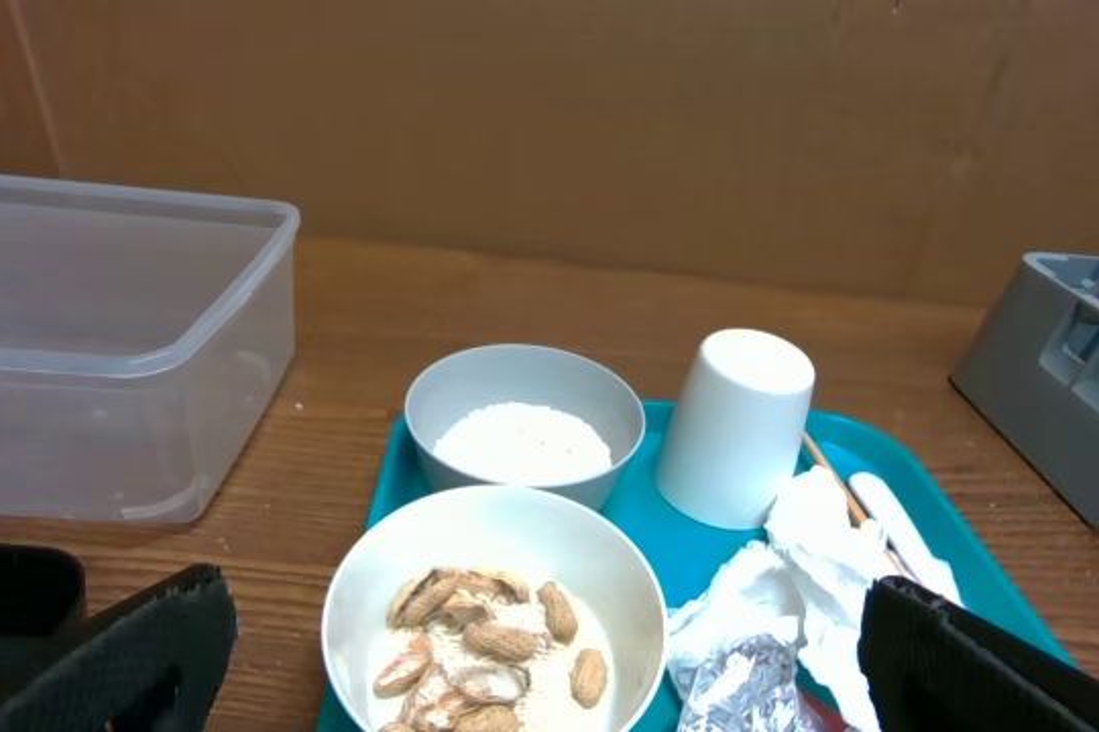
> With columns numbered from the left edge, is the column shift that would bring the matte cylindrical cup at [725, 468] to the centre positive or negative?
negative
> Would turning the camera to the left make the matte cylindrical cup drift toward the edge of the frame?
yes
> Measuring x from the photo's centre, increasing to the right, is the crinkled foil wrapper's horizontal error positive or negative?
positive
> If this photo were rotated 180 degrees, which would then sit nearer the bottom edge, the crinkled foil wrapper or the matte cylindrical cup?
the matte cylindrical cup
